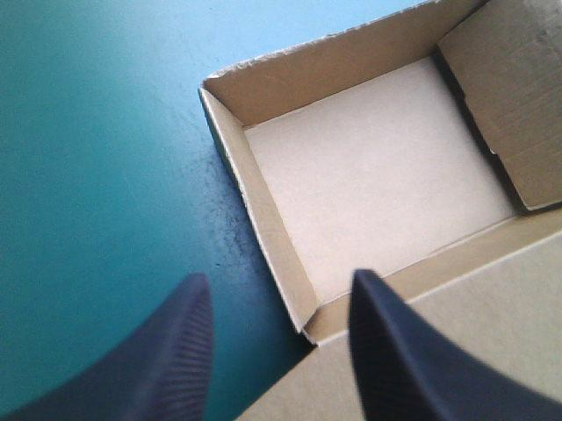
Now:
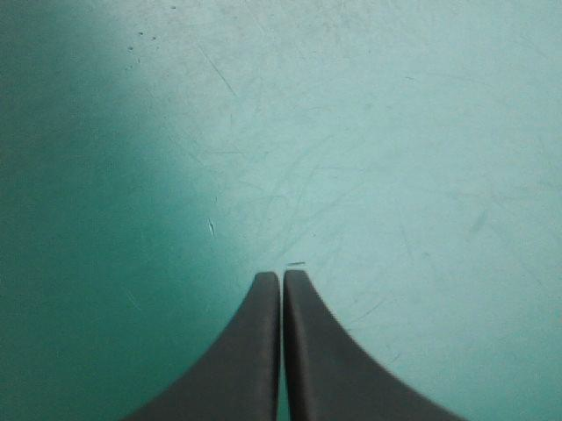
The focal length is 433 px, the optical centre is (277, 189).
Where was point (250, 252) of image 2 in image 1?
out of view
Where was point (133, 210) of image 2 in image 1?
out of view
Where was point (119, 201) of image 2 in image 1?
out of view
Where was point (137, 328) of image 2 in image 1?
out of view
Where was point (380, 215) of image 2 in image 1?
out of view
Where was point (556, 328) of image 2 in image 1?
out of view
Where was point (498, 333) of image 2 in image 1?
out of view
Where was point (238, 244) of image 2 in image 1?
out of view
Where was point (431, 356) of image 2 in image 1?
out of view
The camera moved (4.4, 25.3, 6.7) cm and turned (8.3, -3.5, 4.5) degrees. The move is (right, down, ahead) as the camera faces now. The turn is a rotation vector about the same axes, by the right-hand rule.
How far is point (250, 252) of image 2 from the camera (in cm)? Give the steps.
In image 1: out of view, so can't triangulate
Estimated depth ≈ 22.8 cm
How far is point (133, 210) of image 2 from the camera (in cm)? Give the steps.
In image 1: out of view, so can't triangulate
Estimated depth ≈ 23.9 cm
